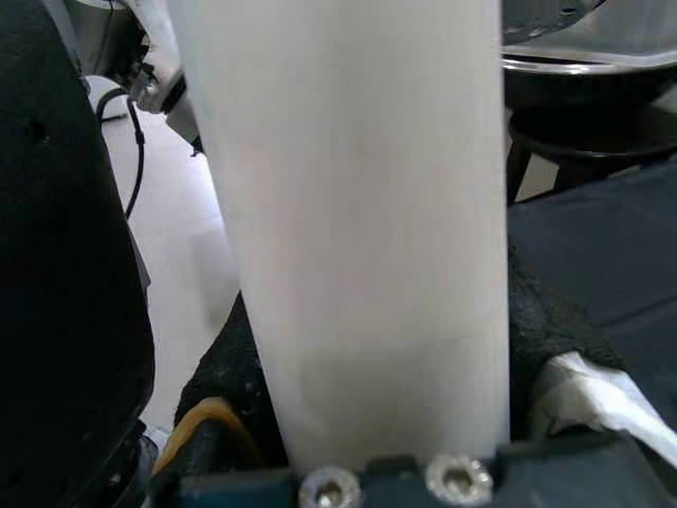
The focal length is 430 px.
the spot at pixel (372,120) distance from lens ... 50 millimeters
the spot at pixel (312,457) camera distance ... 60 millimeters
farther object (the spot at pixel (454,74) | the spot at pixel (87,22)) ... the spot at pixel (87,22)
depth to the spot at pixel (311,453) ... 60 millimeters
